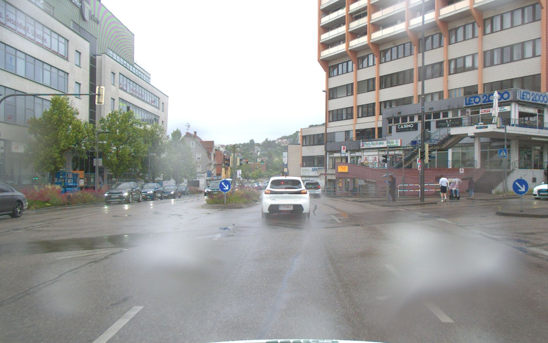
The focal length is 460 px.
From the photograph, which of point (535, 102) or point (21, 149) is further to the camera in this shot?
point (535, 102)

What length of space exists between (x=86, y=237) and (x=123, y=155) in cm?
4886

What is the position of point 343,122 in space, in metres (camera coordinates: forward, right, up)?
(77.68, 10.96, 7.36)

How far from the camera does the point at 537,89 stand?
55.3m

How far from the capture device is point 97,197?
3647cm

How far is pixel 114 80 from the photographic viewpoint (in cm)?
6650

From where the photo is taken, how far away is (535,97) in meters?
47.5

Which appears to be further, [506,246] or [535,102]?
[535,102]

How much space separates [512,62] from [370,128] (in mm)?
23709

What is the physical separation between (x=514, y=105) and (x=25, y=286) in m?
49.0

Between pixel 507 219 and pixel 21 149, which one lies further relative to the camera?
pixel 21 149

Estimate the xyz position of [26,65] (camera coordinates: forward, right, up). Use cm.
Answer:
(4307, -2353, 917)

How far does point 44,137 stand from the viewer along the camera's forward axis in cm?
3918

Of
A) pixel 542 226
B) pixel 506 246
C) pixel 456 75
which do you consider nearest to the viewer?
pixel 506 246

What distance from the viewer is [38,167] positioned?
1542 inches

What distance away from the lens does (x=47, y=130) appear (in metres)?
41.5

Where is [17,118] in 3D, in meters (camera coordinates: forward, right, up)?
(41.61, -23.56, 4.33)

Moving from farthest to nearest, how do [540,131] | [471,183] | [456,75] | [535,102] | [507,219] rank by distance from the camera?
[456,75]
[535,102]
[540,131]
[471,183]
[507,219]

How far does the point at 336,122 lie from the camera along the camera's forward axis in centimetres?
7919

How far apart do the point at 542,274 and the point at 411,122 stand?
52.1 meters

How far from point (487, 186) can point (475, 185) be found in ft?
15.9

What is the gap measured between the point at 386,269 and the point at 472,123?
1686 inches

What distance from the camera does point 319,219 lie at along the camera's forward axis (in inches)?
617
